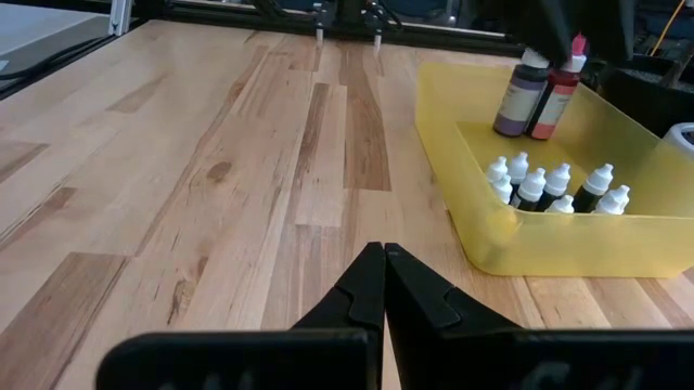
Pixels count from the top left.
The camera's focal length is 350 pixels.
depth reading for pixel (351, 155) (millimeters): 353
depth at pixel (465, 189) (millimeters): 261
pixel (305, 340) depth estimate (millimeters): 34
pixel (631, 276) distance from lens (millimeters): 259
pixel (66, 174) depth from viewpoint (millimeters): 288
